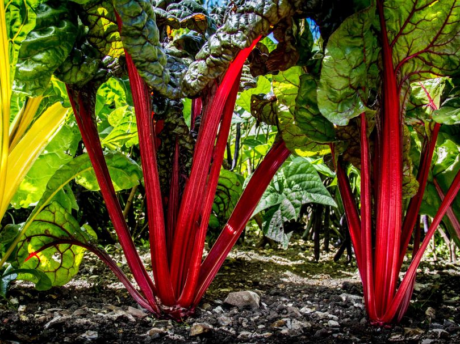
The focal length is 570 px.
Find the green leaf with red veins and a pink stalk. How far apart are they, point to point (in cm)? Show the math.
Green leaf with red veins: at (348, 68), depth ≈ 61.7 cm
Pink stalk: at (202, 173), depth ≈ 67.2 cm
Offset in the image plane ≈ 19.5 cm
Depth offset = 67.2 − 61.7 = 5.5 cm
Total distance = √(offset in the image plane² + depth offset²) = √(19.5² + 5.5²) = 20.3 cm
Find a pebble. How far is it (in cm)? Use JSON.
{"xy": [243, 299], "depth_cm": 72.5}
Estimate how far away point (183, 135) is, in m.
0.697
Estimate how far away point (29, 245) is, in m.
0.752
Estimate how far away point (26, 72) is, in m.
0.599
